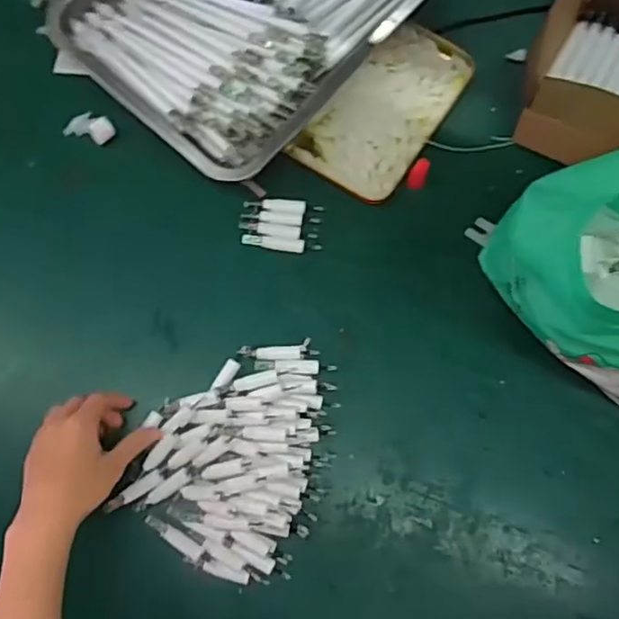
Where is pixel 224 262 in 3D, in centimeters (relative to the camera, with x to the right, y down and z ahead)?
(-8.3, -4.5, 63.2)

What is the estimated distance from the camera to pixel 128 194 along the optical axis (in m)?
0.653

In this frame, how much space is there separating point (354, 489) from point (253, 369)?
14.6 cm

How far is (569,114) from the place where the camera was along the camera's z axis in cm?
58.7

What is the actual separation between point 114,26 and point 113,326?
11.67 inches

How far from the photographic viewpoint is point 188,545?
0.556m

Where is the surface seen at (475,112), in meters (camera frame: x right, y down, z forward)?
(0.178, -0.209, 0.693)

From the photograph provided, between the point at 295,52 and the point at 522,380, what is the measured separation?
389 mm

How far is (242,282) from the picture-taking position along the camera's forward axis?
62.7 cm

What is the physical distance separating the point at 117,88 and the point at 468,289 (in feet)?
1.283

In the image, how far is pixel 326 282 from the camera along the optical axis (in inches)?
24.80

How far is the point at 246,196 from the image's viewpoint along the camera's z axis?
2.123ft

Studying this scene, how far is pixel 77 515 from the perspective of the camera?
0.484 metres

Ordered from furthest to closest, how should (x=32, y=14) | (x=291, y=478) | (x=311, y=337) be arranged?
(x=32, y=14), (x=311, y=337), (x=291, y=478)

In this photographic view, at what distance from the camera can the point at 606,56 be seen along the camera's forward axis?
2.061 ft

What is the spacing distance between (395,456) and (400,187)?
270 millimetres

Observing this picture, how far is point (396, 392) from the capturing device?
0.601m

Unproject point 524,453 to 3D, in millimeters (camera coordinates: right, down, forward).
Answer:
(204, 138, 601)

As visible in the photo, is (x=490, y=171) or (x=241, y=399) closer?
(x=241, y=399)

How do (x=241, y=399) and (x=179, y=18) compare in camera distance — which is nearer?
(x=241, y=399)

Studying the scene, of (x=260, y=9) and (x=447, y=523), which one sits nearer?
(x=447, y=523)

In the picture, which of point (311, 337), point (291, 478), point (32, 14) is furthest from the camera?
point (32, 14)

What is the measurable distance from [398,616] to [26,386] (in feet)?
1.298
